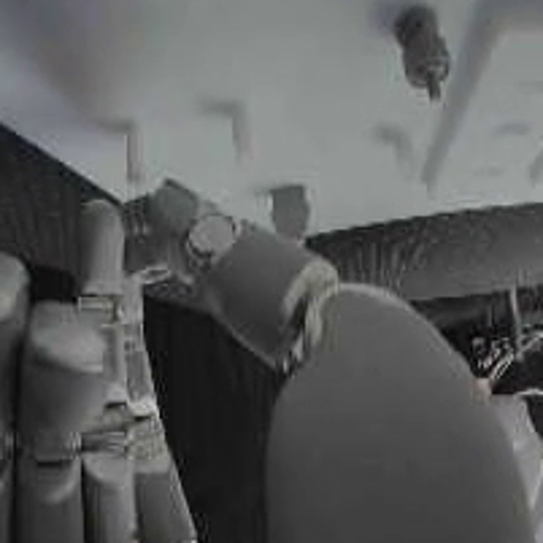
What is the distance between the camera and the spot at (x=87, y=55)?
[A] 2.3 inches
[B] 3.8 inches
B
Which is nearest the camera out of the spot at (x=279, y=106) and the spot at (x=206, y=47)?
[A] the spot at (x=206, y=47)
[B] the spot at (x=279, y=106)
A
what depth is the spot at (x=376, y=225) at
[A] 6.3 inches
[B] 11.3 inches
B
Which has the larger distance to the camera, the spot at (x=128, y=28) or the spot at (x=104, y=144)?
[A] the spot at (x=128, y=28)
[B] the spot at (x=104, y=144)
B
